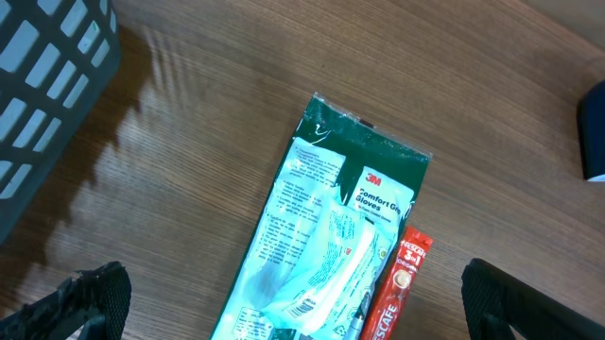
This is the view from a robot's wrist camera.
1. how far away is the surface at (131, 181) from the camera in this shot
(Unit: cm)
It's 26.9 centimeters away.
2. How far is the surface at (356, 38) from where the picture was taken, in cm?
Approximately 33.2 centimeters.
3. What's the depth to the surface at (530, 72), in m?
Estimated at 0.373 meters.
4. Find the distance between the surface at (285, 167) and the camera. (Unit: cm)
Roughly 28.5 centimeters.
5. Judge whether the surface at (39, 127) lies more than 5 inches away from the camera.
Yes
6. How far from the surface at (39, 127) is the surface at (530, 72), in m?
approx 0.496 meters
